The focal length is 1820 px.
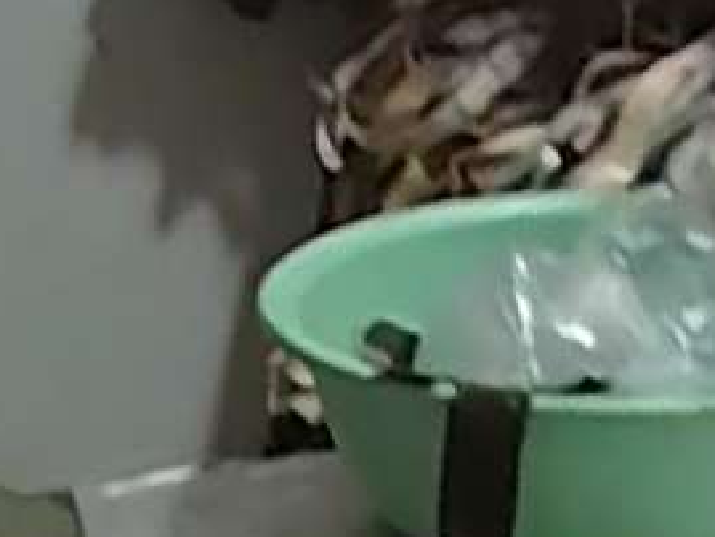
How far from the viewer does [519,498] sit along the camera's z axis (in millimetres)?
699

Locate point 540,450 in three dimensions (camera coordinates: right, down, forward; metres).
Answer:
(0.069, 0.069, 0.690)

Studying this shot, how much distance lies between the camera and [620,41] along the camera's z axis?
47.56 inches

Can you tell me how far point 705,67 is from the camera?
1046 millimetres

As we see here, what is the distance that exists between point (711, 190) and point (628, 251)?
5.9 cm

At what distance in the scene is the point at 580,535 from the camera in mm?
732

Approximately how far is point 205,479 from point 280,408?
0.19m

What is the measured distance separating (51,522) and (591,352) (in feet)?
2.44

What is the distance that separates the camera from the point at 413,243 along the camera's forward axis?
938 millimetres

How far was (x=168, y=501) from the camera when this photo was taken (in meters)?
0.90

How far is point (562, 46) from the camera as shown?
1267 mm

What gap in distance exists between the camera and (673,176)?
920mm

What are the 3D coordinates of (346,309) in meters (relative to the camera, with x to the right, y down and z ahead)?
(-0.005, 0.021, 0.911)

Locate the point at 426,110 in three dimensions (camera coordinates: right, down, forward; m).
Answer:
(0.047, -0.109, 1.271)

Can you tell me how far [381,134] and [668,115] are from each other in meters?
0.29

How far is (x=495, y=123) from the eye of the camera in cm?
126.6
